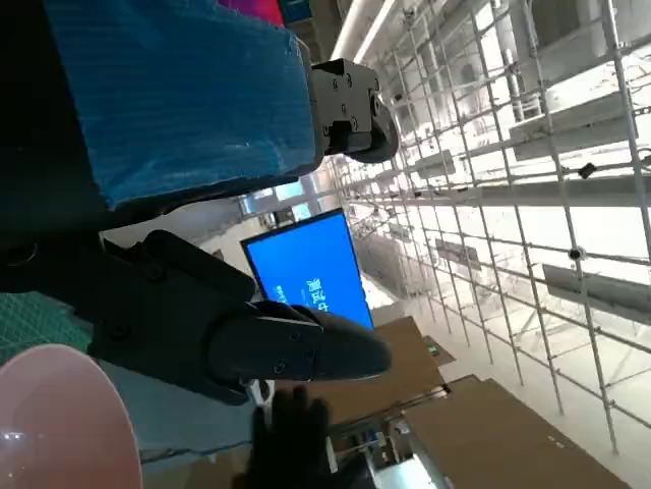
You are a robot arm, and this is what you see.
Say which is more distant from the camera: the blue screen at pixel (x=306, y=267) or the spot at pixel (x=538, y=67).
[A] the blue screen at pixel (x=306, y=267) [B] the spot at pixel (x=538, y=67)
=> B
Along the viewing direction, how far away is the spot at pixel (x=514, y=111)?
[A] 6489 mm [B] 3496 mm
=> B
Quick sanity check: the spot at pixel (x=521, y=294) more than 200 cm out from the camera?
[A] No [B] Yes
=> B
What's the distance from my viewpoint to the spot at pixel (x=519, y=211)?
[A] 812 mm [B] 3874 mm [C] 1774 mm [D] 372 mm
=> B
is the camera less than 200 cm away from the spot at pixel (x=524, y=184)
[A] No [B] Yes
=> A
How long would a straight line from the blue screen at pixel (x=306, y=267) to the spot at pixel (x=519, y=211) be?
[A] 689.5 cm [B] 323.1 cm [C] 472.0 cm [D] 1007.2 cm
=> B
